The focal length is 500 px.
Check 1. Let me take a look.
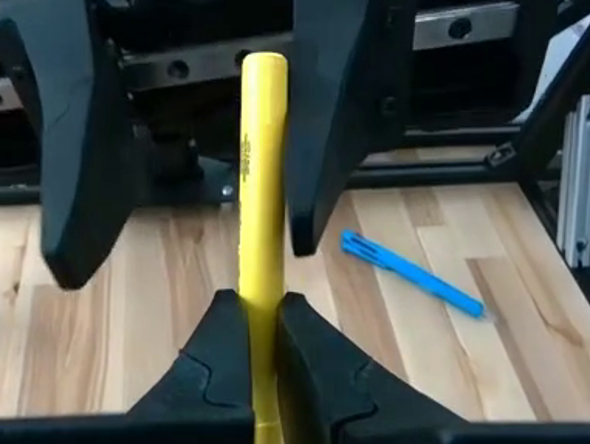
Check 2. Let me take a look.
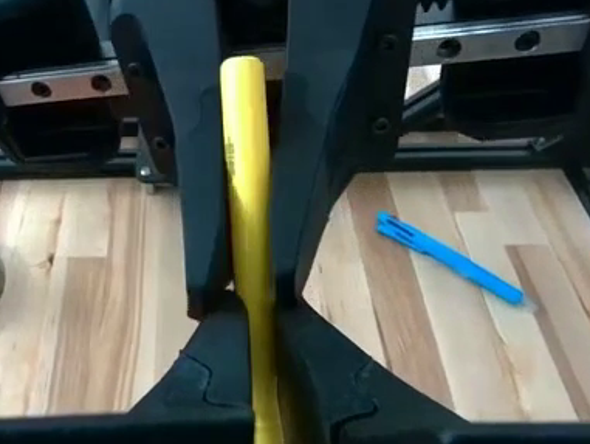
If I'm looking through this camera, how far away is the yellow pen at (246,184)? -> 0.100 meters
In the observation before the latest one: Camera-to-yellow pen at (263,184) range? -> 0.099 meters
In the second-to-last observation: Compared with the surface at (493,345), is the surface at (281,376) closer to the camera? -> Yes
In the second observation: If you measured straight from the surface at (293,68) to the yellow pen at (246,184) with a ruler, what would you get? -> 0.032 meters
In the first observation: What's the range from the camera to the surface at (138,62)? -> 0.145 meters
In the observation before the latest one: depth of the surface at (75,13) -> 0.118 meters
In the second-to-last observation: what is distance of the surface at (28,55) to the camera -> 0.122 meters
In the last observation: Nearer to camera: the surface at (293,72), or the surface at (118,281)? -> The surface at (293,72)
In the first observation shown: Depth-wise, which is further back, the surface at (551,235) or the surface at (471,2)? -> The surface at (551,235)
